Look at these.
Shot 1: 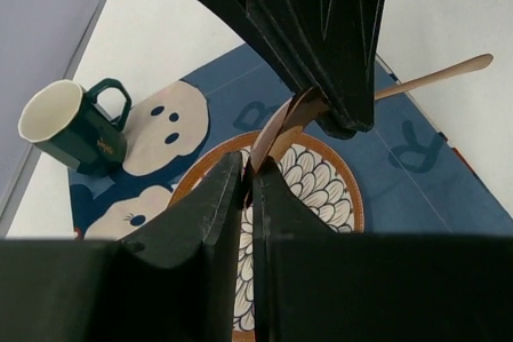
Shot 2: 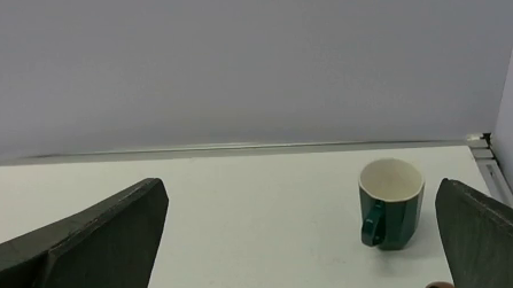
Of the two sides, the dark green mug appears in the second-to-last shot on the left.
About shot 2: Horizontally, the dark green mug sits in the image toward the right.
